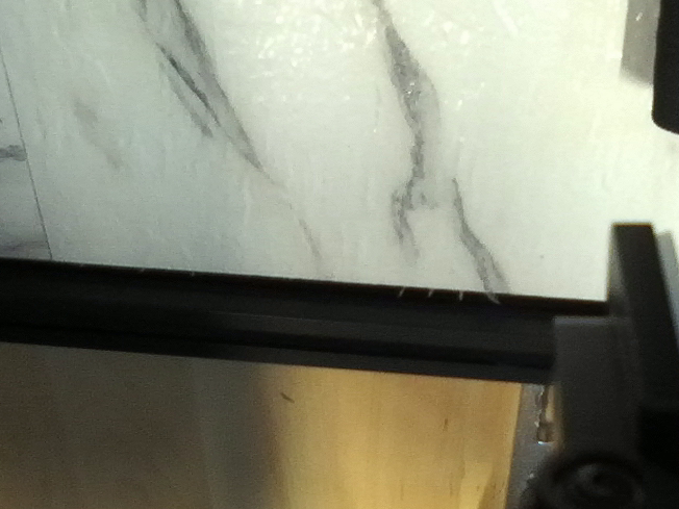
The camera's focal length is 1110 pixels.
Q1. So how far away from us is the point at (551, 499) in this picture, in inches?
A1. 4.1 inches

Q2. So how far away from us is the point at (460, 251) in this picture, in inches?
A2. 12.4 inches

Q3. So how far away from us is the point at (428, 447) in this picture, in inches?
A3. 15.1 inches

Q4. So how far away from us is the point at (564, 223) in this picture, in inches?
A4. 12.0 inches

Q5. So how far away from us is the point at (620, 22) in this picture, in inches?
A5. 10.4 inches

